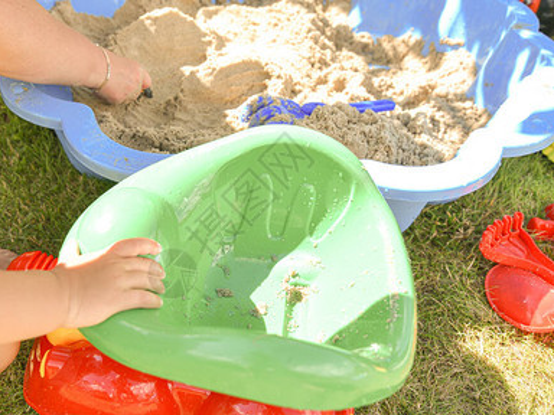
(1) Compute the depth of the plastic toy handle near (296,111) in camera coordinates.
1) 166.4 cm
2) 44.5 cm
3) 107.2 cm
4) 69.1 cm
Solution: 3
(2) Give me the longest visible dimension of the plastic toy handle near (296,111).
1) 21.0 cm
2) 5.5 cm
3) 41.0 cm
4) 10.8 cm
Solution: 1
